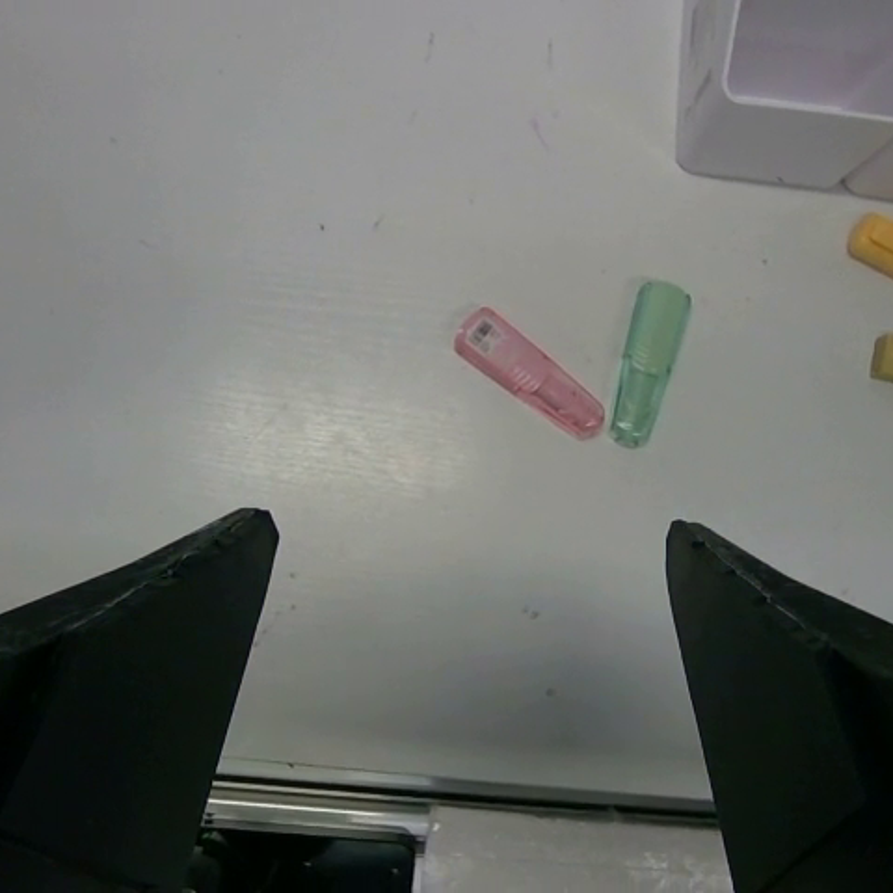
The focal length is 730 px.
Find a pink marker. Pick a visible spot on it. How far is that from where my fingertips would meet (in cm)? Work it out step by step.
Where the fingertips would meet: at (465, 535), depth ≈ 14.9 cm
Pink marker: at (488, 343), depth ≈ 35.9 cm
Ahead = object depth − fingertip depth = 35.9 − 14.9 = 21.0 cm
Right of the fingertips ≈ 0.3 cm
Down from the fingertips ≈ -7.1 cm
Distance = √(ahead² + right² + down²) = √(21.0² + 0.3² + (-7.1)²) = 22.2 cm
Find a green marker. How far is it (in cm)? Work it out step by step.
Pixel: (663, 306)
Edges: (630, 447), (667, 284)
Span in pixels = √((667 − 630)² + (447 − 284)²) = 167 px
True span ≈ 8.5 cm
Depth = focal length × true span / span in pixels = 730 × 8.5 / 167 = 37.2 cm
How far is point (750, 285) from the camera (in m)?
0.387
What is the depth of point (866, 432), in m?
0.384
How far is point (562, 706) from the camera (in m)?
0.360
